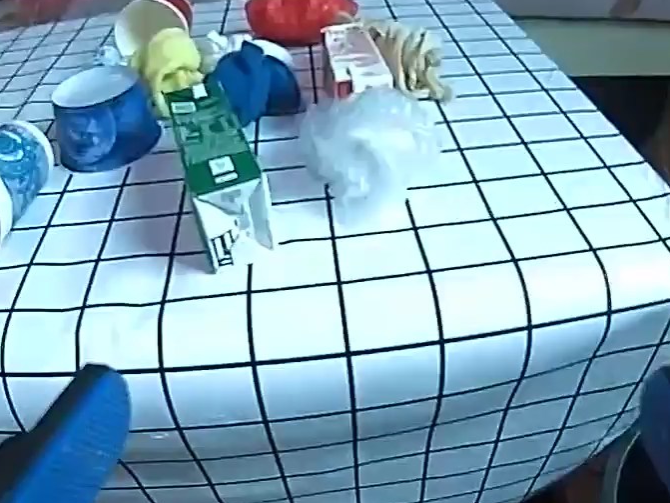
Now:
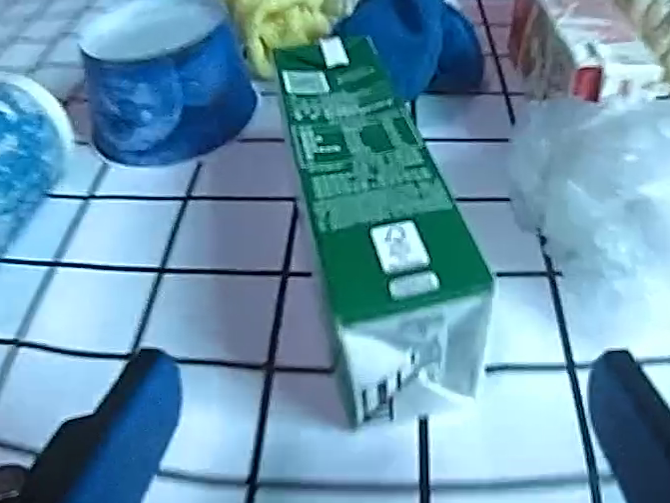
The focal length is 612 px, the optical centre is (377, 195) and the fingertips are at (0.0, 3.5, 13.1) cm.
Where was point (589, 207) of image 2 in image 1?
[331, 152]
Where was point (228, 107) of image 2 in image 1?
[143, 136]
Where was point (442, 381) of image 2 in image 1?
[255, 239]
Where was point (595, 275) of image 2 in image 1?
[344, 190]
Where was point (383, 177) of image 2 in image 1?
[218, 142]
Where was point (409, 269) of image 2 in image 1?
[224, 173]
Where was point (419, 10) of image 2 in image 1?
[246, 60]
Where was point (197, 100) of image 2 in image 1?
[125, 130]
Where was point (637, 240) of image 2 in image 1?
[362, 166]
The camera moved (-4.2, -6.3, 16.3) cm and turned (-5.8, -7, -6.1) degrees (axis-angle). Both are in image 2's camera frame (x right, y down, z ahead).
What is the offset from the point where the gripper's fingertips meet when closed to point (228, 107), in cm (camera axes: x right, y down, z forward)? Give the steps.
Same point in image 1: (143, 136)
Lens distortion: too large to triangulate
Depth by eye ≈ 25.8 cm
Right of the camera ≈ -6.5 cm
Down from the camera ≈ -3.8 cm
Offset = (right, down, depth) − fingertips = (-6.5, -3.8, 25.8) − (0.0, 3.5, 13.1) = (-6.5, -7.3, 12.7) cm
Between the fingers? no
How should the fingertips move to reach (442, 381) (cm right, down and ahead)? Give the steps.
Same point in image 1: (255, 239)
Lens distortion: small
Without the rotation = (255, 239) rotated by (5.8, 7, 6.1) degrees = (331, 168)
Shift in y = 168 − 381 = -213 px
Pixels from centre = 168 − 195 = -27 px
Depth = (focal length × move down − pixels from centre × move ahead) ÷ shift = (612 × (-6.3) − (-27) × 16.3) ÷ (-213) = (-3855.6 − (-440.1)) ÷ (-213) = -3415.5 ÷ (-213) = 16.0 cm
Right of the camera ≈ 1.8 cm
Down from the camera ≈ 5.1 cm
Offset = (right, down, depth) − fingertips = (1.8, 5.1, 16.0) − (0.0, 3.5, 13.1) = (1.8, 1.6, 2.9) cm
Between the fingers? no
